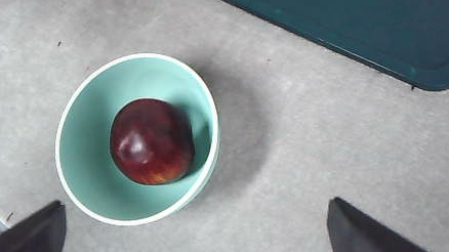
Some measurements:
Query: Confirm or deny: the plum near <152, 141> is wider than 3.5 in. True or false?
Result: False.
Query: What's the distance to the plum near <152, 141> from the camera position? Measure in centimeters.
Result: 30.5 cm.
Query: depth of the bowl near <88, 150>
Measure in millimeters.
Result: 344 mm.
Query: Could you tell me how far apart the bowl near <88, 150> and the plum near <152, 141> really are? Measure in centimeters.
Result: 6.4 cm.
